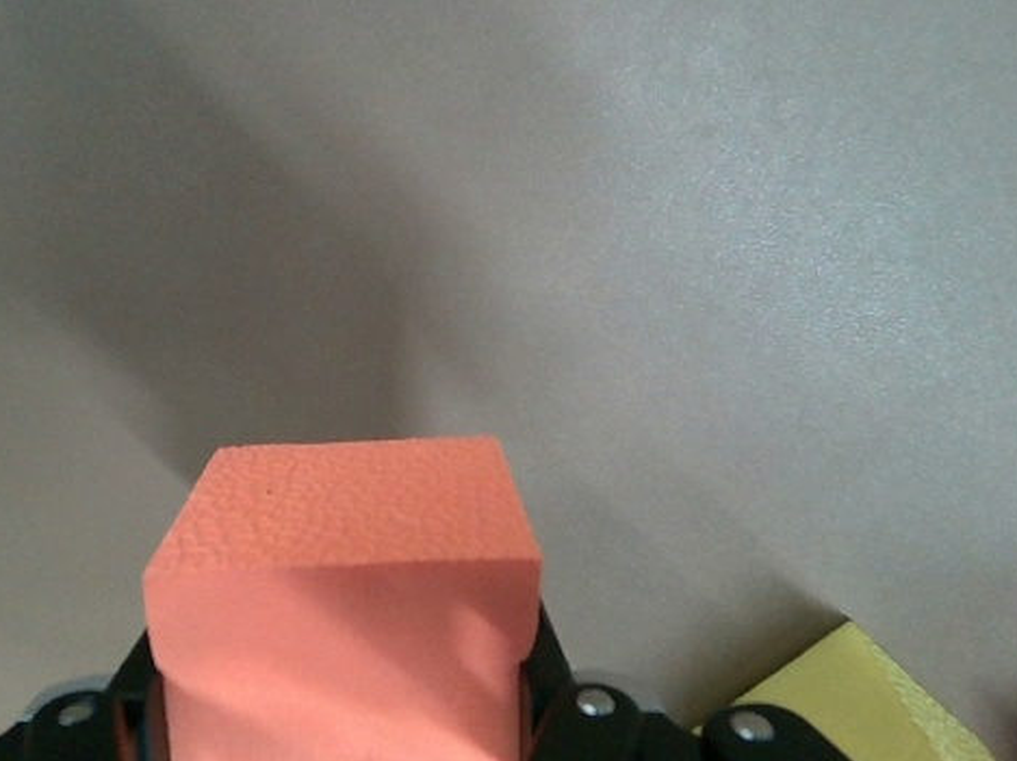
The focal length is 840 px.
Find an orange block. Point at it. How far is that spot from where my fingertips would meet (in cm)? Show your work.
Where the fingertips would meet: pixel (355, 618), depth ≈ 16.4 cm
Orange block: pixel (345, 590), depth ≈ 12.7 cm
Forward = object depth − fingertip depth = 12.7 − 16.4 = -3.7 cm
Right of the fingertips ≈ 0.1 cm
Down from the fingertips ≈ -1.8 cm
Distance = √(forward² + right² + down²) = √((-3.7)² + 0.1² + (-1.8)²) = 4.1 cm
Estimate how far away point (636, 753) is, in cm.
10.4
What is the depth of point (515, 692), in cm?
13.2
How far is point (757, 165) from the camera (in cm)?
20.3
